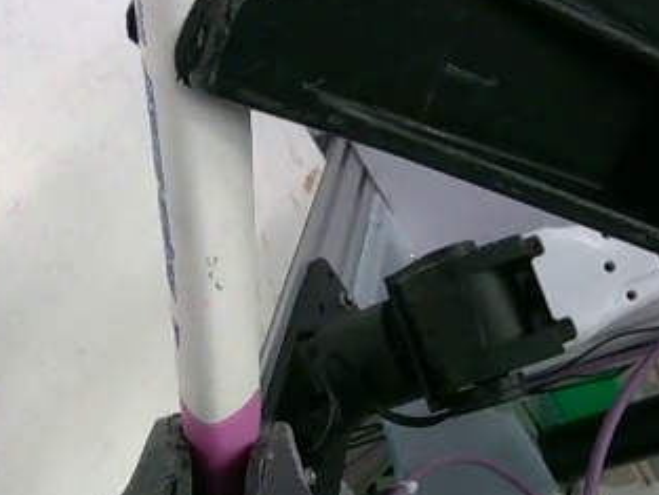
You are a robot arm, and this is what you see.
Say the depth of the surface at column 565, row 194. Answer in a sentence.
From the lens, the surface at column 565, row 194 is about 4.9 inches away.

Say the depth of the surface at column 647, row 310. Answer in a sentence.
From the lens, the surface at column 647, row 310 is about 17.8 inches away.

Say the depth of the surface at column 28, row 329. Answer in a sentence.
From the lens, the surface at column 28, row 329 is about 12.8 inches away.

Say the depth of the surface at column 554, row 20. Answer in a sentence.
From the lens, the surface at column 554, row 20 is about 4.3 inches away.

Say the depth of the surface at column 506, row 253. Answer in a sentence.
From the lens, the surface at column 506, row 253 is about 17.1 inches away.

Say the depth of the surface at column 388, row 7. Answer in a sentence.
From the lens, the surface at column 388, row 7 is about 4.0 inches away.

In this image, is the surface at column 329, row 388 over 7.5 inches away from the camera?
yes

